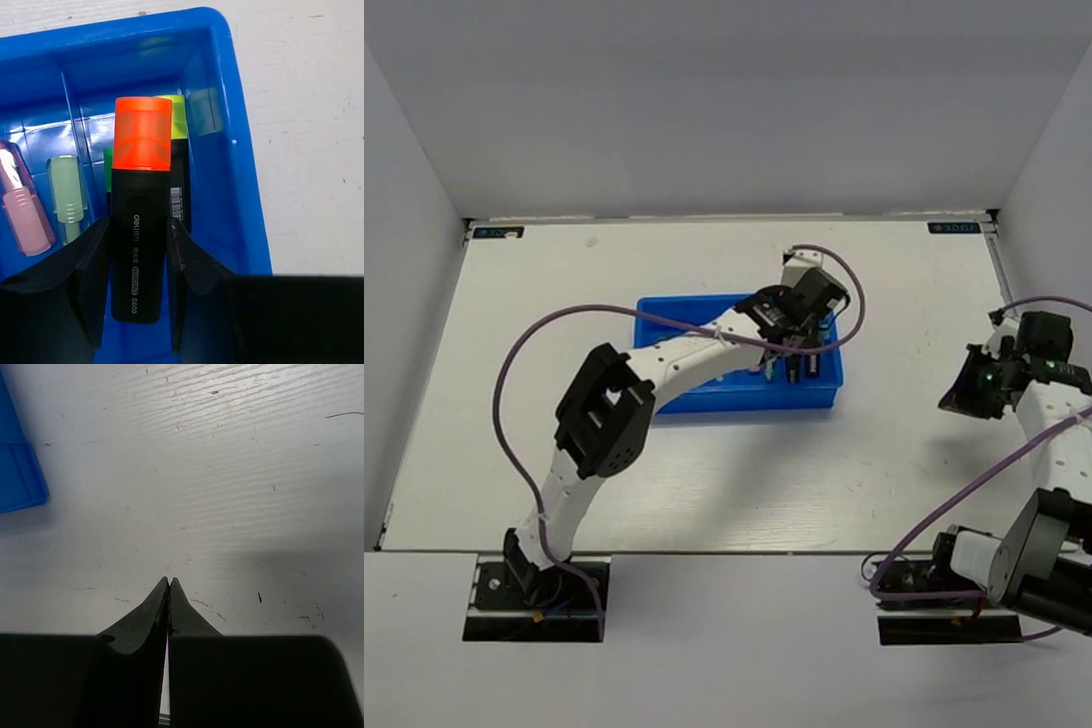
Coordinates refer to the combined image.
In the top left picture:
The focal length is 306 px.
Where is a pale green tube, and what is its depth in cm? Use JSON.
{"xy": [66, 198], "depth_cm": 21.8}
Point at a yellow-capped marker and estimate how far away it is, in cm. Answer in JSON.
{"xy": [177, 124], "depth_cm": 22.0}
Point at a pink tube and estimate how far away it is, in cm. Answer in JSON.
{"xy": [20, 205], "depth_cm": 21.5}
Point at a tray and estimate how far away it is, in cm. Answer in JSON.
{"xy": [241, 155], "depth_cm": 16.4}
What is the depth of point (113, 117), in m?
0.233
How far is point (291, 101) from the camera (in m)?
0.250
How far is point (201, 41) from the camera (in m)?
0.171
